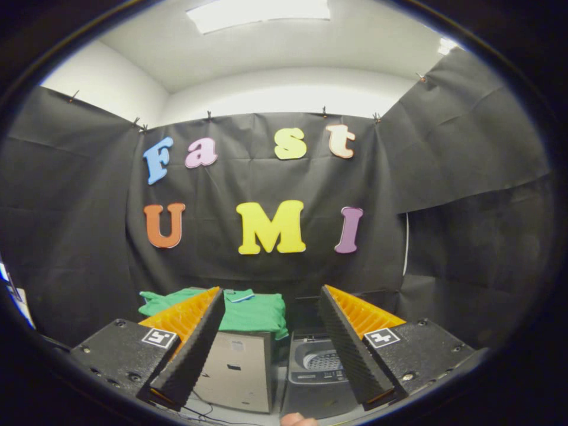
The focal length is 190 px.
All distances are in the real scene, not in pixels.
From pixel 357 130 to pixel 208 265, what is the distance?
1.391 m

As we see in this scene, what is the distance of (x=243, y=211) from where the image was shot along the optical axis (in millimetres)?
1065

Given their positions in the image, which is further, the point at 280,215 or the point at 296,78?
the point at 296,78

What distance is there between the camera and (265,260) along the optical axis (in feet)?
3.432

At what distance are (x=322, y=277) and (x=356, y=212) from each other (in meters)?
0.477

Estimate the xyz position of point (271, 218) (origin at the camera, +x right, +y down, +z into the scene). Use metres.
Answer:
(-0.067, 0.036, 1.061)

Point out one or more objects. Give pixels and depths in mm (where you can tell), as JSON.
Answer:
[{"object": "small grey washing machine", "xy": [318, 367]}, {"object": "green shirt", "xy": [246, 310], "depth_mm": 496}, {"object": "pale box", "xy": [238, 370]}]

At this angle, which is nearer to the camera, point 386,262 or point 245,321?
point 245,321

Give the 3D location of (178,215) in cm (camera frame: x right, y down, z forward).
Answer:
(-66.8, 1.3, 107.9)

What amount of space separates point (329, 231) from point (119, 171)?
1.530 m

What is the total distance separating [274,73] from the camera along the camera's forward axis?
141.0 cm

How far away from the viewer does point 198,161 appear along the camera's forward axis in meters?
1.116

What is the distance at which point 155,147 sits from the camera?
1138 mm

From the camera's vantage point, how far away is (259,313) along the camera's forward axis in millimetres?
482

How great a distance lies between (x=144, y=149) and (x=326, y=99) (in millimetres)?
1573

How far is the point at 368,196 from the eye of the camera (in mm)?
1063

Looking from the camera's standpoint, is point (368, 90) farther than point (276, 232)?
Yes

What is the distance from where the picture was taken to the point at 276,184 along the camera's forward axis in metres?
1.074
